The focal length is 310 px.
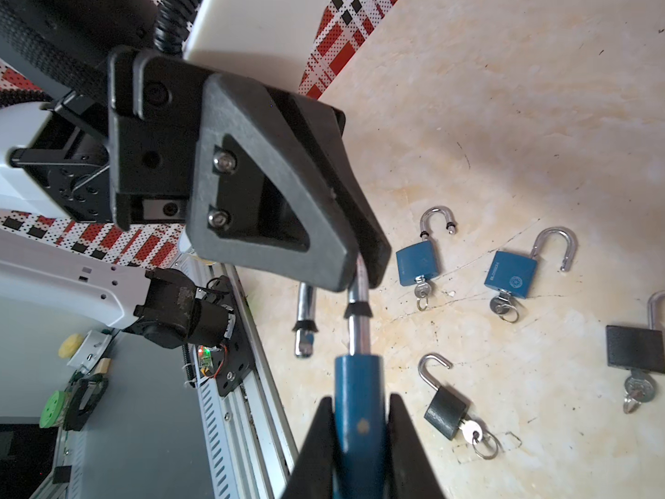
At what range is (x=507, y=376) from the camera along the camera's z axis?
0.866ft

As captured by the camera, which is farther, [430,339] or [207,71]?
[430,339]

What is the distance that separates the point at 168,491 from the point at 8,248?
14.30 inches

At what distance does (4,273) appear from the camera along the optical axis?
0.333m

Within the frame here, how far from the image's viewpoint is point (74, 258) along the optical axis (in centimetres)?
37.9

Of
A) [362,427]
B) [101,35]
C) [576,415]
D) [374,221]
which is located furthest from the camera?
[576,415]

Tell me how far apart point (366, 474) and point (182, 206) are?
0.394 feet

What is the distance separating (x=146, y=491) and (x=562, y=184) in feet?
2.238

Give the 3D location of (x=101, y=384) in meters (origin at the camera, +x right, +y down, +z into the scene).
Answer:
(-0.490, 0.270, 0.714)

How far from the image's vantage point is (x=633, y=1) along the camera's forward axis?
311 mm

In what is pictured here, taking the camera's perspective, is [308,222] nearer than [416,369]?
Yes

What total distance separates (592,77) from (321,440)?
425 mm

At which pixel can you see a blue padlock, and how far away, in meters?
[357,402], 0.077 meters

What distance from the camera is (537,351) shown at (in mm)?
256

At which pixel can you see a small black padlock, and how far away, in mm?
[446,409], 275 mm

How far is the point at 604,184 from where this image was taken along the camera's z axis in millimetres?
268

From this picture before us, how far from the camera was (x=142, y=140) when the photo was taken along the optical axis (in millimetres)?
116

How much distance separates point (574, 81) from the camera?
12.60 inches

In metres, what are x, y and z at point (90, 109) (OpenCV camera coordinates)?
(-0.136, -0.074, 0.185)
